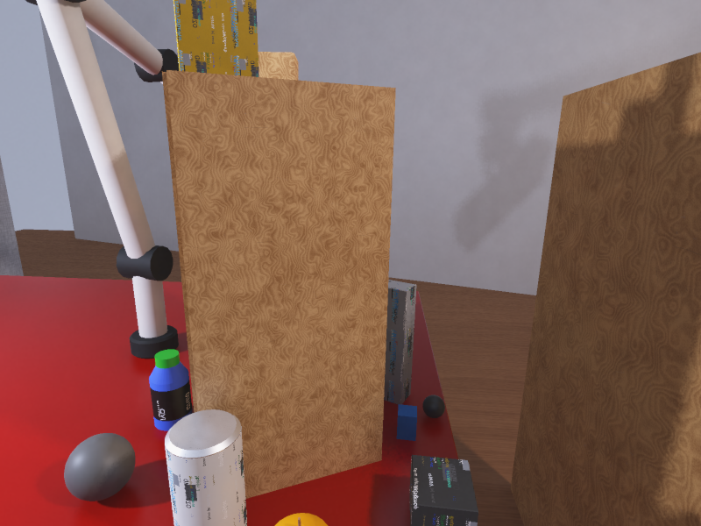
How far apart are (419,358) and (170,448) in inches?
19.81

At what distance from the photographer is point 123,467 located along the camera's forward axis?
1.453ft

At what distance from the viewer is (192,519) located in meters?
0.366

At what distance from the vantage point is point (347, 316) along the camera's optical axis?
1.469 ft

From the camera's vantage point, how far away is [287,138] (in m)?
0.379

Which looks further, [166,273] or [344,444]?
[166,273]

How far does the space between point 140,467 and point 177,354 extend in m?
0.138

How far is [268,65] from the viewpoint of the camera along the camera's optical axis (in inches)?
17.90

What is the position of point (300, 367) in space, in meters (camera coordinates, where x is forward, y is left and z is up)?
(0.441, 0.053, -0.111)

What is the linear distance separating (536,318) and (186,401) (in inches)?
36.21

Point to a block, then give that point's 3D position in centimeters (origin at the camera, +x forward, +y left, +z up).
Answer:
(407,422), at (54.6, -7.4, -20.9)

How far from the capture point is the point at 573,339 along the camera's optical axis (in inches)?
35.89

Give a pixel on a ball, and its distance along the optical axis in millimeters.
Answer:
[434, 406], 584 millimeters

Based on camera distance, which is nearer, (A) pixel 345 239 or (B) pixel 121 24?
(A) pixel 345 239

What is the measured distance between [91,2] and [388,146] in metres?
0.512

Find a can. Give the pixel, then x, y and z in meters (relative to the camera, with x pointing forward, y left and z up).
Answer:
[207, 470], at (0.355, 0.122, -0.177)

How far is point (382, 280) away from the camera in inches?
17.84

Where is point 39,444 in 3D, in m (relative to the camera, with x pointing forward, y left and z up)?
(0.536, 0.399, -0.232)

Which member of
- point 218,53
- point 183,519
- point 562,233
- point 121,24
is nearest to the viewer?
point 183,519

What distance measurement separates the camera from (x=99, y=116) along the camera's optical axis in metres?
0.606
